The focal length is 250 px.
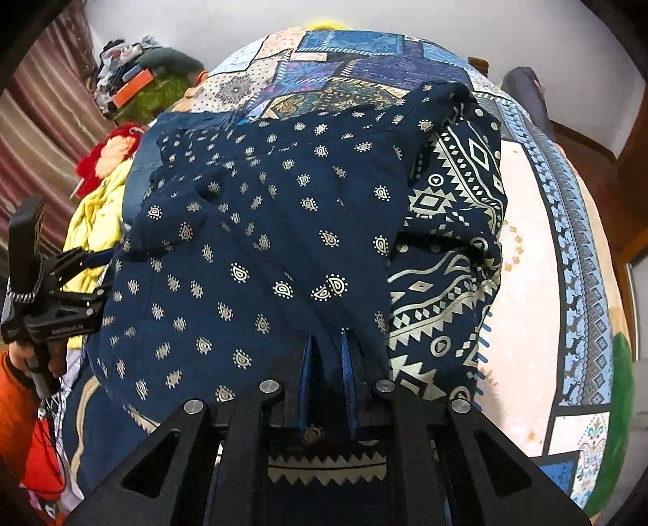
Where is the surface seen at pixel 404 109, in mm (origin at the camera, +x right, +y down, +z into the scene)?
(59, -124, 151)

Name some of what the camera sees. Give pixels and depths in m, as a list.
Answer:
- patchwork bedspread (526, 263): 0.135 m

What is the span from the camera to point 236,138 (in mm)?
213

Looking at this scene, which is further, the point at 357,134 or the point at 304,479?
the point at 357,134

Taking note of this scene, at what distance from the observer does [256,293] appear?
0.141 m

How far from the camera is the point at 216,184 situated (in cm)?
19.4

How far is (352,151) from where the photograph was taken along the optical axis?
0.160m

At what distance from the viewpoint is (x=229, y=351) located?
0.411 ft

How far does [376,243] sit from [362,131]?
9.1 cm

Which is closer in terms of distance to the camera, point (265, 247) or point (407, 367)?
point (407, 367)

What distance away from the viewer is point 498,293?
13.3 centimetres

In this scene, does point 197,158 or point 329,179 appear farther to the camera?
point 197,158

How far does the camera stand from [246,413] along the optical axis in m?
0.063

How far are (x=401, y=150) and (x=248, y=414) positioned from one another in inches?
6.88

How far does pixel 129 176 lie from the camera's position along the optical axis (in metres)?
0.359

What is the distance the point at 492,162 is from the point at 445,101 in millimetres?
61

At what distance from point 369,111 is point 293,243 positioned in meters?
0.133

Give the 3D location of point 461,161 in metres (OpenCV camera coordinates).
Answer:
(0.102, -0.084, 0.153)
